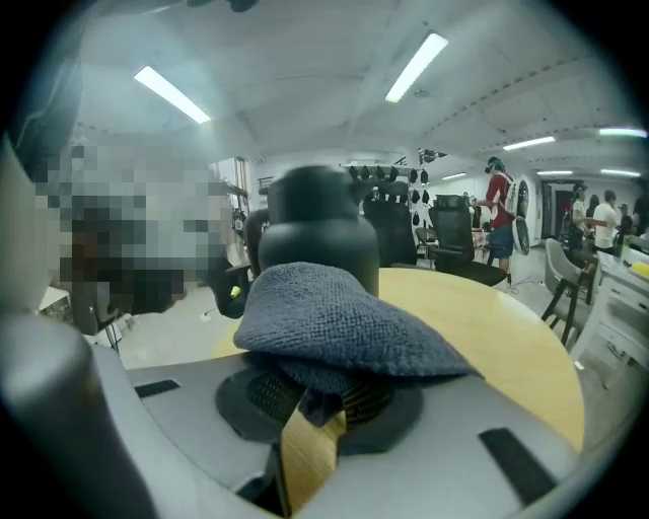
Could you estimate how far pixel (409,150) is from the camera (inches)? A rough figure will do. 117
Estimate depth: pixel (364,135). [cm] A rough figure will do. 286
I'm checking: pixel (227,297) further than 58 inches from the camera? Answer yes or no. no
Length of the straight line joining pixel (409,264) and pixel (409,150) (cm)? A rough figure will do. 364
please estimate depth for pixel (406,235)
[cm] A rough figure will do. 112
